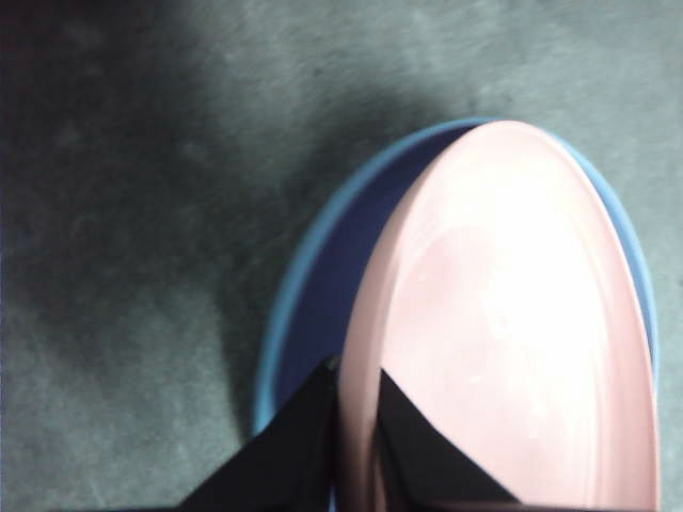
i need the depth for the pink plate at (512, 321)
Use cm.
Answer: 20.3
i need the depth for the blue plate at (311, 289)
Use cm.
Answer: 17.1
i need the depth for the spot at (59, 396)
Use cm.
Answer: 13.9
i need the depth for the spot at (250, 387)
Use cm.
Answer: 16.5
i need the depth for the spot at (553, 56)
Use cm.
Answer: 24.2
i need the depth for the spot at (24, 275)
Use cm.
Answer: 13.6
